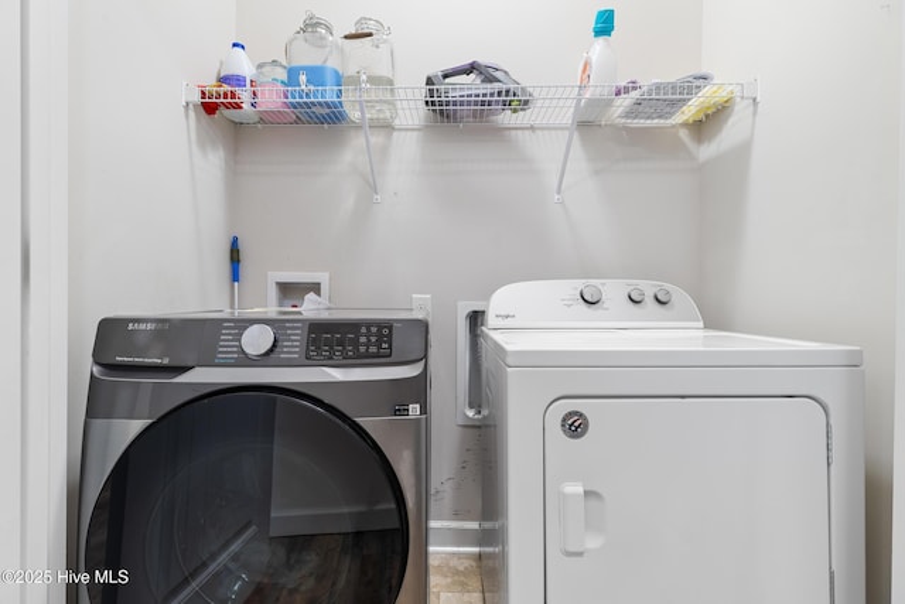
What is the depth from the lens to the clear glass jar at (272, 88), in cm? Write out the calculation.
Edges: (266, 61), (278, 124)
Real span across the line of sight ~ 20.0 cm
Span in pixels = sqrt((278 - 266)**2 + (124 - 61)**2) = 64 px
Focal length ~ 430 px
Distance from the camera = focal length * real span / span in pixels = 430 * 20.0 / 64 = 134.4 cm
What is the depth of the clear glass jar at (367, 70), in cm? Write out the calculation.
Edges: (366, 16), (372, 125)
Real span across the line of sight ~ 35.0 cm
Span in pixels = sqrt((372 - 366)**2 + (125 - 16)**2) = 109 px
Distance from the camera = focal length * real span / span in pixels = 430 * 35.0 / 109 = 138.1 cm
